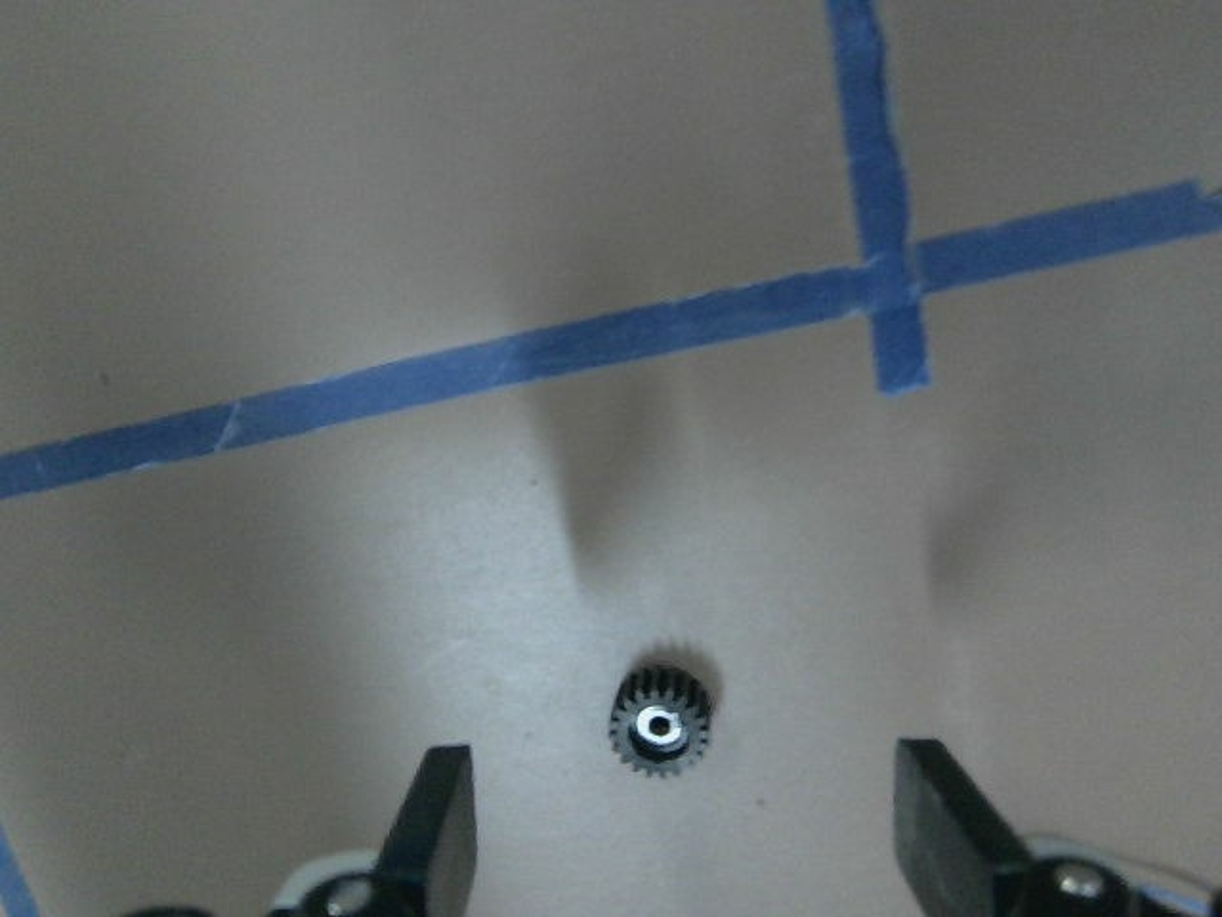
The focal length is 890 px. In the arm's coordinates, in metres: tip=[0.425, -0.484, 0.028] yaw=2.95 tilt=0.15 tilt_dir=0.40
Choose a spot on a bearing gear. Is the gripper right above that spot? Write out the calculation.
Bearing gear: pixel (661, 726)
Spot straight below the gripper: (687, 701)
Error right in the picture ≈ -0.006 m
Error up in the picture ≈ -0.006 m
Picture right, in the arm's axes = (cos(yaw), sin(yaw)) = (cos(2.95), sin(2.95)) = (-0.982, 0.190)
Picture up, in the arm's axes = (-sin(yaw), cos(yaw)) = (-0.190, -0.982)
Move = error right · picture right + error up · picture up = -0.006 · (-0.982, 0.190) + (-0.006) · (-0.190, -0.982) = (0.007, 0.005) m
Goal = tip + move = (0.425, -0.484) + (0.007, 0.005) = (0.432, -0.479) m
Length of the move = √(0.007² + 0.005²) = 0.009 m
Lined up (within 0.02 m)? 0.009 < 0.02, so yes
